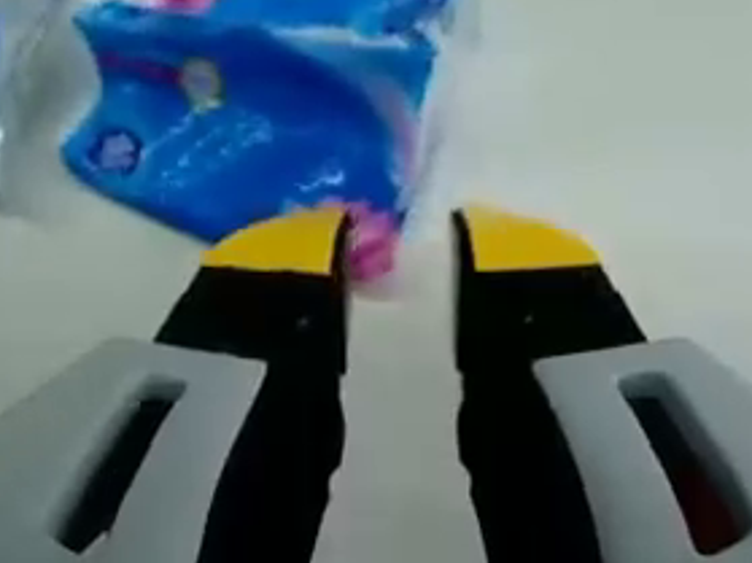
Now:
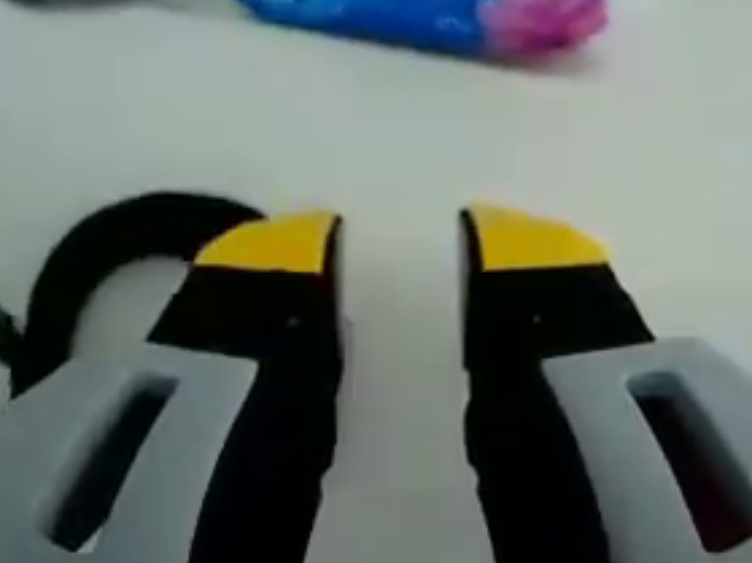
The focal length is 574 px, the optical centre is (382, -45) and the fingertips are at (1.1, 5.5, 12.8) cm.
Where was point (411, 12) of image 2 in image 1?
[225, 211]
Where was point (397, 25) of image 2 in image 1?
[215, 223]
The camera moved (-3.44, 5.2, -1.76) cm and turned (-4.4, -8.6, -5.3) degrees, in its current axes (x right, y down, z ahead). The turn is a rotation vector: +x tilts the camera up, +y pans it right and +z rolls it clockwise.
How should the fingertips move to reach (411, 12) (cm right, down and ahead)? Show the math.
In image 1: (225, 211)
Lens distortion: too large to triangulate
Depth by eye ≈ 17.5 cm
Right of the camera = (x − centre x) × depth / focal length = (411 − 382) × 17.5 / 574 = 0.9 cm
Down from the camera = (y − centre y) × depth / focal length = (12 − (-45)) × 17.5 / 574 = 1.7 cm
From the fingertips = (right, down, depth) − fingertips = (0.9, 1.7, 17.5) − (1.1, 5.5, 12.8) = (-0.2, -3.8, 4.7) cm
If I closed now, would that point be between the fingertips? no
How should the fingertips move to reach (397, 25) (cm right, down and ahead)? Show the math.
In image 1: (215, 223)
Lens distortion: too large to triangulate
Depth by eye ≈ 17.6 cm
Right of the camera = (x − centre x) × depth / focal length = (397 − 382) × 17.6 / 574 = 0.5 cm
Down from the camera = (y − centre y) × depth / focal length = (25 − (-45)) × 17.6 / 574 = 2.1 cm
From the fingertips = (right, down, depth) − fingertips = (0.5, 2.1, 17.6) − (1.1, 5.5, 12.8) = (-0.6, -3.4, 4.8) cm
If I closed now, would that point be between the fingertips? no
